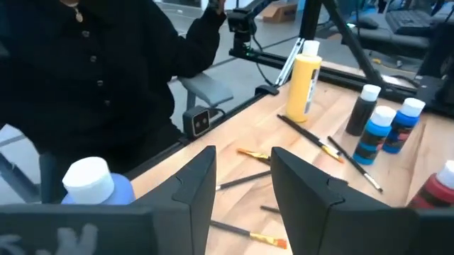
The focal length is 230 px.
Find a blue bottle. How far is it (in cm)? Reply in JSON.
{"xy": [406, 120], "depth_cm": 37.6}
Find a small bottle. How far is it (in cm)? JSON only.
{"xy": [377, 129], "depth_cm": 35.2}
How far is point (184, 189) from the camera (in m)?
0.065
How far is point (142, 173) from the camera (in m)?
0.372
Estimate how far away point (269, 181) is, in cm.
36.1
